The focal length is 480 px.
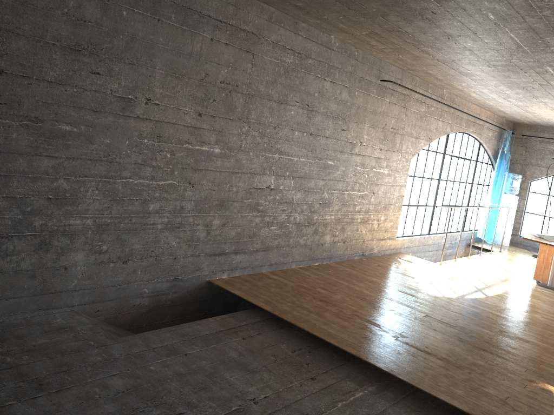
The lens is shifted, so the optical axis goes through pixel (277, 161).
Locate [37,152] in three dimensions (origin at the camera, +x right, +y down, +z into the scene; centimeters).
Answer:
(-151, -6, 301)

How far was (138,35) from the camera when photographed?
3395mm

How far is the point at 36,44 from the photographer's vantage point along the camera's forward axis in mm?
2906

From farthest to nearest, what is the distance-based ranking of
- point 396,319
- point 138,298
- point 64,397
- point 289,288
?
point 289,288, point 396,319, point 138,298, point 64,397

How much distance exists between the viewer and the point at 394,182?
259 inches

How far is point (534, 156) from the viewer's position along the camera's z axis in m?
9.71

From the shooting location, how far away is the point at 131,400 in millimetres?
2428

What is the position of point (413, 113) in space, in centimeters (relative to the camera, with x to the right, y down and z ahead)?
(189, -66, 665)

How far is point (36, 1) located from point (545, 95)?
236 inches

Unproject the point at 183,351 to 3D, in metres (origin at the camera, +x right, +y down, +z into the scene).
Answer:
(-0.60, 1.21, 3.04)

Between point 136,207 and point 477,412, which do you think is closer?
point 477,412

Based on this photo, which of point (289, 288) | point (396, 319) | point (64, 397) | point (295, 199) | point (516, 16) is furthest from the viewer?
point (295, 199)

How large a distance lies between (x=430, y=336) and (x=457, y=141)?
27.4m

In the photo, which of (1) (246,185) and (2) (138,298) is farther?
(1) (246,185)

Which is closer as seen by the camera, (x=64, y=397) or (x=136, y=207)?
(x=64, y=397)

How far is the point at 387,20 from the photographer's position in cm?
410

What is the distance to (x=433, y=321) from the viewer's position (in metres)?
4.22

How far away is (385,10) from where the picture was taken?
382cm

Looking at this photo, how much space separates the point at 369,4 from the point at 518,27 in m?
1.14

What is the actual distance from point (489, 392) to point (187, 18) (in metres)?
3.35

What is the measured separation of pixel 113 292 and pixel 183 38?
6.55 feet

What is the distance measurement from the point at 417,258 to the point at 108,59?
5.27 m

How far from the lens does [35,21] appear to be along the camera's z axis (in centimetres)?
288
